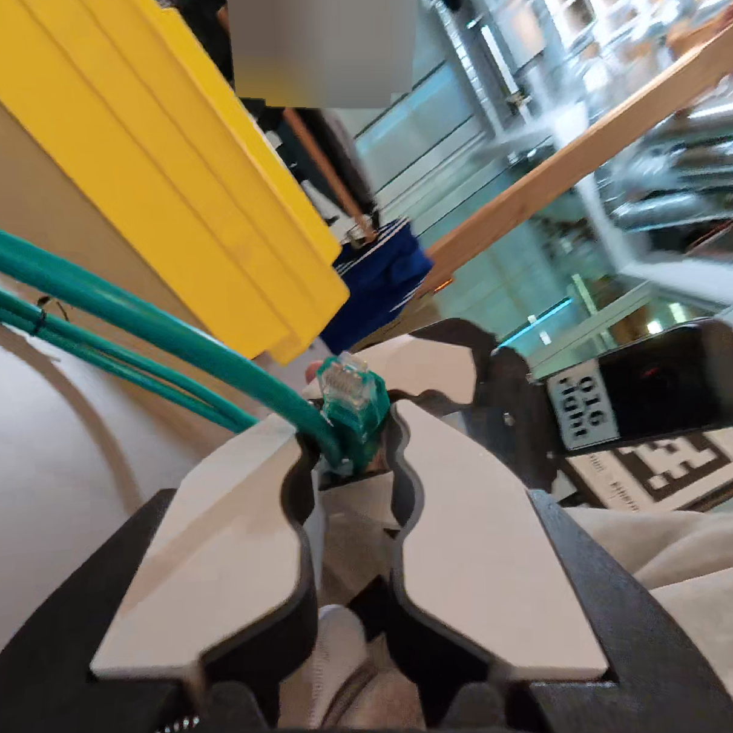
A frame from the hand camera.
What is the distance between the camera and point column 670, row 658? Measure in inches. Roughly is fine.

2 inches.

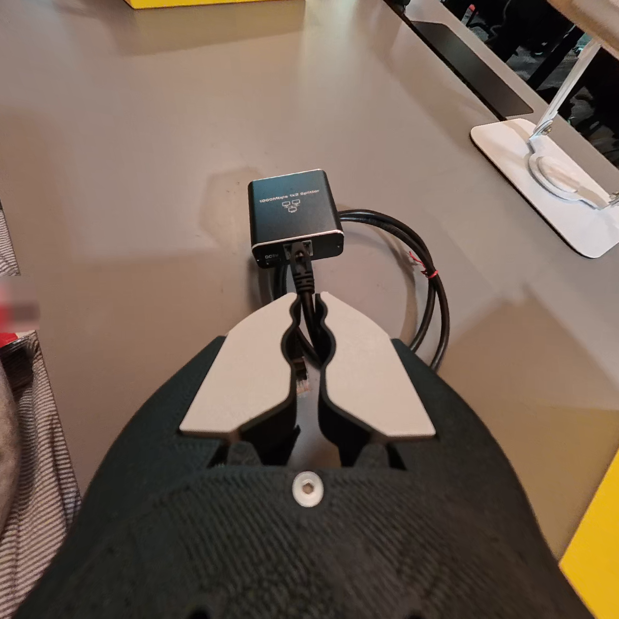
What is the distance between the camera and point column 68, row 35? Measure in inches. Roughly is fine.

10 inches.

